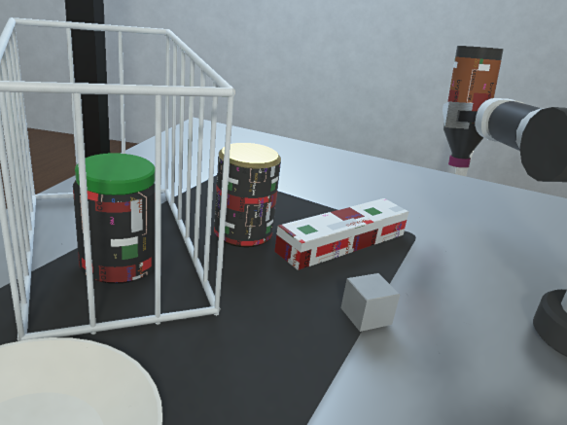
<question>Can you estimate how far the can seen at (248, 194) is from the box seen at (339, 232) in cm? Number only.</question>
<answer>11.8</answer>
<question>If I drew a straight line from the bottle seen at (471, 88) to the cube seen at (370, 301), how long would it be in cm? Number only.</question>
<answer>36.8</answer>
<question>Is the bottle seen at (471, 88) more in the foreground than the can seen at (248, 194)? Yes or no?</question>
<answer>no</answer>
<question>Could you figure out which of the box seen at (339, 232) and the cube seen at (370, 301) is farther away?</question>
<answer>box</answer>
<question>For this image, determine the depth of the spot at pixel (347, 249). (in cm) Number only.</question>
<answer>62.8</answer>
